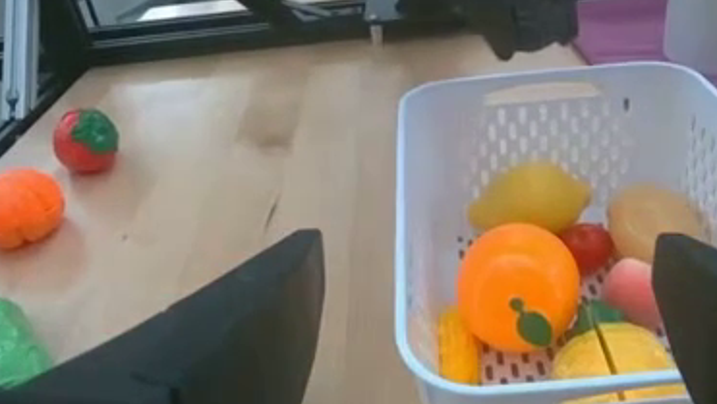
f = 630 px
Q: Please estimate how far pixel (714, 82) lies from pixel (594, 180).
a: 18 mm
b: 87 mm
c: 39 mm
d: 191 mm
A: d
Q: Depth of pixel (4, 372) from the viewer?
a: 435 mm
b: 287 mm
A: b
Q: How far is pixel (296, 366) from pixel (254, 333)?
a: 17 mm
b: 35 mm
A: a
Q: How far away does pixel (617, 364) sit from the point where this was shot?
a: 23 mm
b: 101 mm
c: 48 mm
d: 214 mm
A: d
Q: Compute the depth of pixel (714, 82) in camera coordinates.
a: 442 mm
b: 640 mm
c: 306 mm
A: a
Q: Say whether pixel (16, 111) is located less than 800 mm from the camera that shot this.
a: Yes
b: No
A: a
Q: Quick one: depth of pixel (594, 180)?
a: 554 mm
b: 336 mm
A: b
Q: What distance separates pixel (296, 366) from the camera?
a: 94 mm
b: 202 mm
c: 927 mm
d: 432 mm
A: a
